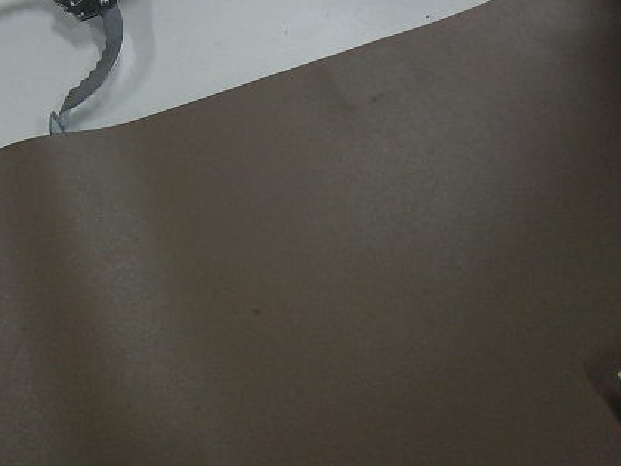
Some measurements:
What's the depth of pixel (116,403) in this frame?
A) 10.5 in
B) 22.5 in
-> A)
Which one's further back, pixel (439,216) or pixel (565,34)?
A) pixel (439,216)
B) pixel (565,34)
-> B)
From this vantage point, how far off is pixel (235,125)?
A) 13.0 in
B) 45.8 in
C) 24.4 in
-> A)
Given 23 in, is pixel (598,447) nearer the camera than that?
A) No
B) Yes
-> B)
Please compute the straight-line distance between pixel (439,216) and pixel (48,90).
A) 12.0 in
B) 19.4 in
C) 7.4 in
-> A)
